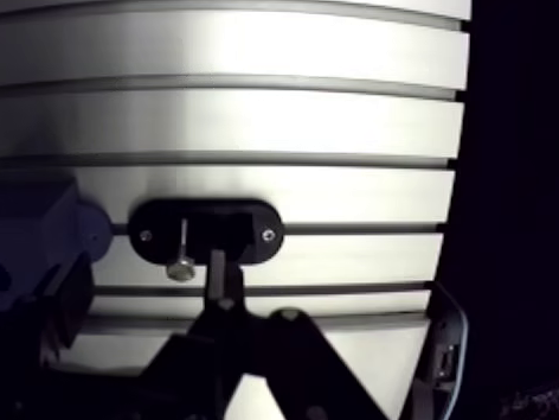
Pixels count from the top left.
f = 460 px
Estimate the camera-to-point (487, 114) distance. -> It's 131 cm away.
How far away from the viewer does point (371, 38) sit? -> It's 27 cm away.
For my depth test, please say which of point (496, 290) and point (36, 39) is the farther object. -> Point (496, 290).
